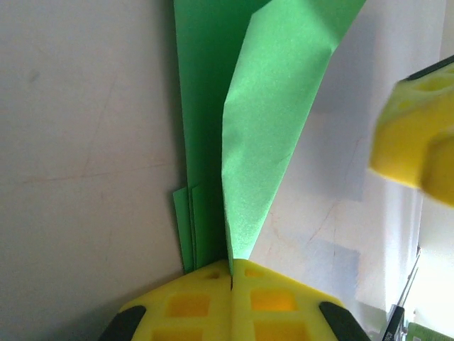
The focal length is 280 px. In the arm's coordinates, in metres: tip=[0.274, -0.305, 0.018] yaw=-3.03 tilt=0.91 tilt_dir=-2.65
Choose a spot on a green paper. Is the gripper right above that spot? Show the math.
Green paper: at (269, 106)
Spot straight below the gripper: (223, 270)
Gap right in the image ≈ 0.016 m
Gap up in the image ≈ 0.056 m
Image right, in the arm's axes = (cos(yaw), sin(yaw)) = (cos(-3.03), sin(-3.03)) = (-0.994, -0.111)
Image up, in the arm's axes = (-sin(yaw), cos(yaw)) = (0.111, -0.994)
Move = gap right × image right + gap up × image up = 0.016 × (-0.994, -0.111) + 0.056 × (0.111, -0.994) = (-0.010, -0.057) m
New position = tip + move = (0.274, -0.305) + (-0.010, -0.057) = (0.264, -0.362) m
Distance to move = √((-0.010)² + (-0.057)²) = 0.058 m
Lined up (within 0.02 m)? 0.058 ≥ 0.02, so no
